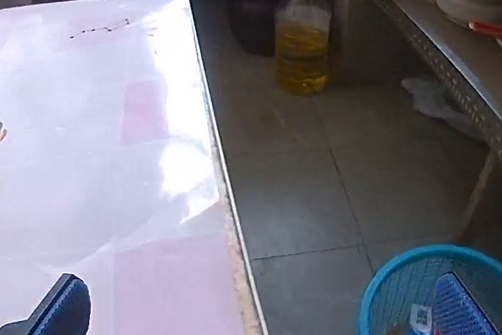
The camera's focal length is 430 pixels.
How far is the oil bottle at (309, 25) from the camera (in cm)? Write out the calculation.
True size ≈ 14.6 cm
Edges: (275, 25), (329, 26)
Apparent size = √((329 - 275)² + (26 - 25)²) = 54 px
Distance = focal length × true size / apparent size = 430 × 14.6 / 54 = 116.3 cm
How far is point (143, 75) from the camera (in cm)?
39.4
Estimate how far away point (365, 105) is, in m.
1.170
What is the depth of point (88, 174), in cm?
29.2
